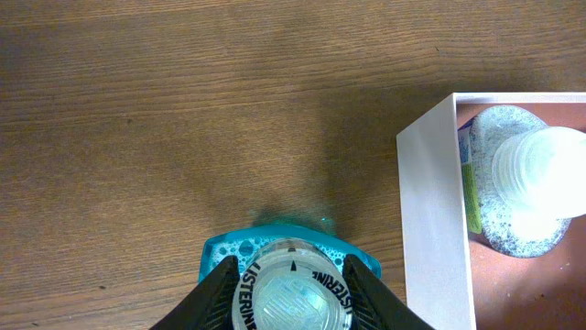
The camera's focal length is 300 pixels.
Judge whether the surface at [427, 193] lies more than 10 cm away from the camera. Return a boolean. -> true
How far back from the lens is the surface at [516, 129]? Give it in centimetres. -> about 15.8 cm
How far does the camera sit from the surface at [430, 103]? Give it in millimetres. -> about 272 mm
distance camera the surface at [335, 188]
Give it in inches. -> about 10.1 in
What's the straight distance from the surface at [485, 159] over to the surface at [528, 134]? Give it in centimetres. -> about 2.2 cm
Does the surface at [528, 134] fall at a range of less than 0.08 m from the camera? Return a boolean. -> false
